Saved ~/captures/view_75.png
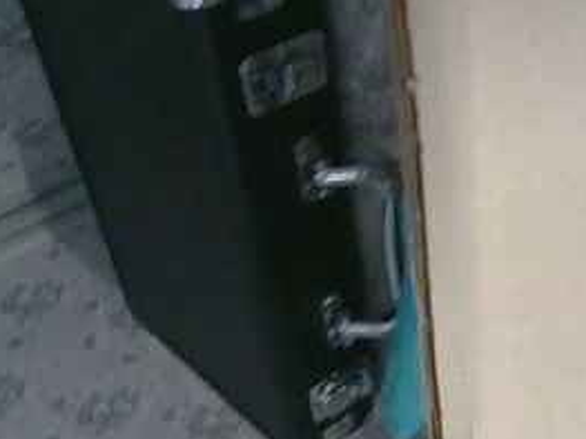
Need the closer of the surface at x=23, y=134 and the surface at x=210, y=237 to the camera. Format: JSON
{"result": "surface at x=210, y=237"}
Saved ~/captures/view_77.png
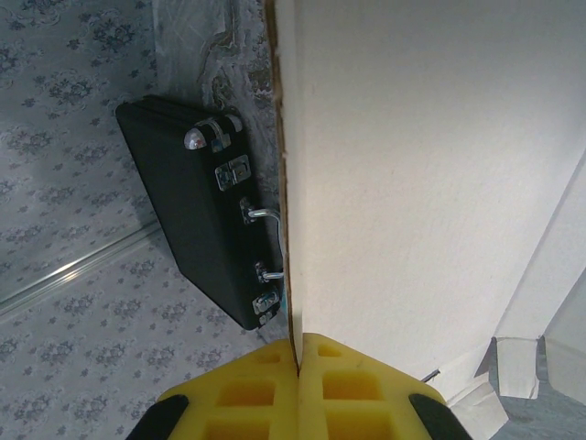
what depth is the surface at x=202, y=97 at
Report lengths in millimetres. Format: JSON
{"result_mm": 408}
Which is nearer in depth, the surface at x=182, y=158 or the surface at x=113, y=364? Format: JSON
{"result": "surface at x=182, y=158"}
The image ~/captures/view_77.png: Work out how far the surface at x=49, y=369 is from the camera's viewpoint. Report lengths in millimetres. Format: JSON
{"result_mm": 605}
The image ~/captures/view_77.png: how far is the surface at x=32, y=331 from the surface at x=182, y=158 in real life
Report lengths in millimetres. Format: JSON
{"result_mm": 512}
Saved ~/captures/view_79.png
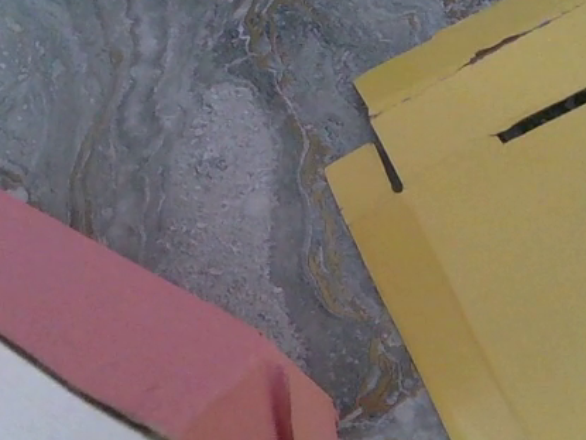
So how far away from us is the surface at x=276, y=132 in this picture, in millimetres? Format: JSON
{"result_mm": 255}
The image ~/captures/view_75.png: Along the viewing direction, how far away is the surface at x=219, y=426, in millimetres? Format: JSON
{"result_mm": 743}
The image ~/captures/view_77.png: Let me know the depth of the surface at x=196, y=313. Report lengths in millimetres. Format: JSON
{"result_mm": 716}
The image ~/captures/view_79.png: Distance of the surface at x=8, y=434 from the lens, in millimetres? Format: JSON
{"result_mm": 237}
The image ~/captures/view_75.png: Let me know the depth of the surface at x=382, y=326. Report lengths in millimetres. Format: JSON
{"result_mm": 447}
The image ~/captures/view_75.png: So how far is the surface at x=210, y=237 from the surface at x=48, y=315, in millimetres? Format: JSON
{"result_mm": 373}
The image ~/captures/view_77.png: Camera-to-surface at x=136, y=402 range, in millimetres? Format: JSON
{"result_mm": 611}
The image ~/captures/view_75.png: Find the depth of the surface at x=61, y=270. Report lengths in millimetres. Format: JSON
{"result_mm": 791}
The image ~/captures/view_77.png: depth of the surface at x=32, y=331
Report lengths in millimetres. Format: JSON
{"result_mm": 628}
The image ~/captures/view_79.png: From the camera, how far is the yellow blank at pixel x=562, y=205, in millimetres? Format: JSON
{"result_mm": 204}
